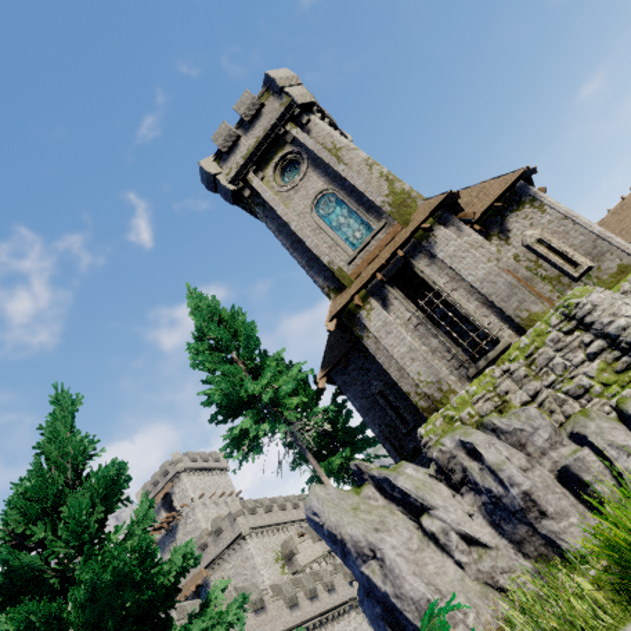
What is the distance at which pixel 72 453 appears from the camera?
8906mm

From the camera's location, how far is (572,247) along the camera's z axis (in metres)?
17.8

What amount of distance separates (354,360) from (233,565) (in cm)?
4125

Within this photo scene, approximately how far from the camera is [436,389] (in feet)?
52.4

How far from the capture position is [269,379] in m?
18.9

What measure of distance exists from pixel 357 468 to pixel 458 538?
4.47 metres

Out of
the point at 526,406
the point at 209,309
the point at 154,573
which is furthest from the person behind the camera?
the point at 209,309

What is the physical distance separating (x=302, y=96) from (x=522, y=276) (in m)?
15.3

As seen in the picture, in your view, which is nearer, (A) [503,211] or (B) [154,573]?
(B) [154,573]

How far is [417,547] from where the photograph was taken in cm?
1283

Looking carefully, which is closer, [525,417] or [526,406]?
[525,417]

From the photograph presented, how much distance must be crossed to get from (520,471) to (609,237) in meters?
10.4

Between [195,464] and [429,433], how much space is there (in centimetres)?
6211

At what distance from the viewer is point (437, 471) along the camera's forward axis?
14.0 meters

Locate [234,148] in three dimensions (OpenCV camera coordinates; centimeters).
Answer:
(-481, -976, 2549)

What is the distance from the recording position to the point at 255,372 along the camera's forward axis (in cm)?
2073

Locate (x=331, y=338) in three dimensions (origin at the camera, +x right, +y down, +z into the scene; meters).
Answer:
(0.75, 1.19, 23.54)

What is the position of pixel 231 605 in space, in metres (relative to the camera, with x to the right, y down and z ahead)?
(-1.59, 5.41, 8.24)

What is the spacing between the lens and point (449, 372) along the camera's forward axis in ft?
52.8

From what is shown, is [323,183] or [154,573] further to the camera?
[323,183]

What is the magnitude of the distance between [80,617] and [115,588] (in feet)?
2.15

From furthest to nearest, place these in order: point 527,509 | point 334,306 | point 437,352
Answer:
point 334,306
point 437,352
point 527,509

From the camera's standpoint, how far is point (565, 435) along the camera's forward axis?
12.5 m
